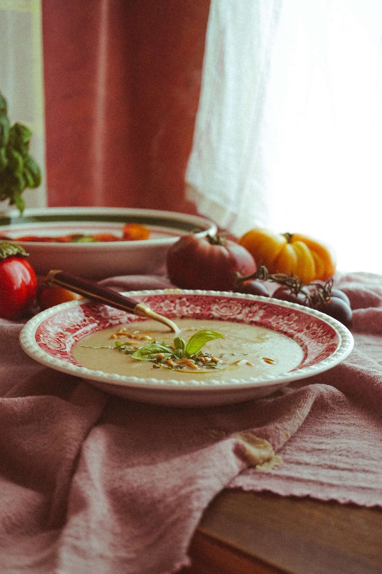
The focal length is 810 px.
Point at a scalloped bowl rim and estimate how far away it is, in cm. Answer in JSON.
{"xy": [187, 385], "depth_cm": 46.8}
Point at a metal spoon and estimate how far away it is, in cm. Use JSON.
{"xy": [106, 296], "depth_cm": 60.8}
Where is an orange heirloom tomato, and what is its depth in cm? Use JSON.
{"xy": [291, 253], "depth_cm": 80.7}
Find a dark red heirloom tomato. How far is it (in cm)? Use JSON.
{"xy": [208, 262], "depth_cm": 74.8}
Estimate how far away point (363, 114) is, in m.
0.90
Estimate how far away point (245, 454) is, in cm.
46.3
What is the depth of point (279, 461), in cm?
46.9
